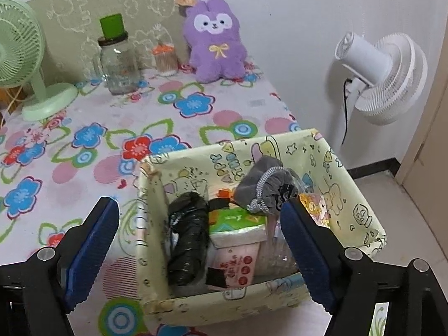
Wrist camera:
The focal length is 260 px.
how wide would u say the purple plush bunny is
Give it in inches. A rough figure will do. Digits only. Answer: 5
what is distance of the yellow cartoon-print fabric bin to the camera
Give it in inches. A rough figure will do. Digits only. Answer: 11
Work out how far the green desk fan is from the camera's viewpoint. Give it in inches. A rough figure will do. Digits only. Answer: 15
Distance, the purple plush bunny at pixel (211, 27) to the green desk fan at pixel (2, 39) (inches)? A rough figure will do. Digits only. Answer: 18
